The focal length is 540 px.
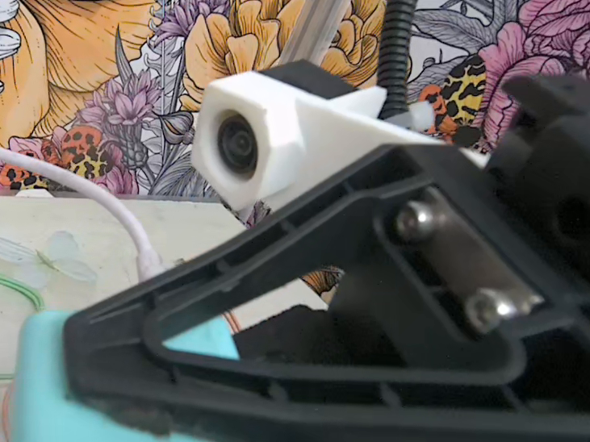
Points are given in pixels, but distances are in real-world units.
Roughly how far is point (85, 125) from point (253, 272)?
59.0 centimetres

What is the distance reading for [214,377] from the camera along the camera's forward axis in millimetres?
83

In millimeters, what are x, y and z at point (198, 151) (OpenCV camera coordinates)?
(-33, -22, 181)

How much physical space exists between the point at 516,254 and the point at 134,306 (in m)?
0.062

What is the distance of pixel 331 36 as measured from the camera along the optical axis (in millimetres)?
793

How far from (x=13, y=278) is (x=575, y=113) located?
0.445m

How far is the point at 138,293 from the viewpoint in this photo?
0.090 m

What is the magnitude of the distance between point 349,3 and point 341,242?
0.719 meters

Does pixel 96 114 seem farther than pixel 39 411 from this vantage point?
Yes

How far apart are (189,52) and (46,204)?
0.846 ft

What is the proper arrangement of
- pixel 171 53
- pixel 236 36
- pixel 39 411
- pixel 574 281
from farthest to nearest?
pixel 236 36 > pixel 171 53 > pixel 574 281 > pixel 39 411

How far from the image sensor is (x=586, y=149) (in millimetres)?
106

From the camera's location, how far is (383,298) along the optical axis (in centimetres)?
11.3

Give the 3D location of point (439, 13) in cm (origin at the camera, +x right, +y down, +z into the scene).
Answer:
(15.1, -22.4, 71.2)

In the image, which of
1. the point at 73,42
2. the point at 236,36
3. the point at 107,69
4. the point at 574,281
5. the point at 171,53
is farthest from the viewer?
the point at 236,36

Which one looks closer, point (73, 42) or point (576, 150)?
point (576, 150)

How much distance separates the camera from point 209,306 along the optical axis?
0.097 meters

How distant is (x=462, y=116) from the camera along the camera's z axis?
69.7cm

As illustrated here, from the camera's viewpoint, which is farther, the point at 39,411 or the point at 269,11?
the point at 269,11

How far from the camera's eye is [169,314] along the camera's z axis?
3.51 inches

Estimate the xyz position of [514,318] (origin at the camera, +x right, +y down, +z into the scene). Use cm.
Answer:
(3.0, 1.3, 9.4)

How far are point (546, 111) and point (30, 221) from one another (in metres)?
0.520

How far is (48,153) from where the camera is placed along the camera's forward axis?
1.991ft
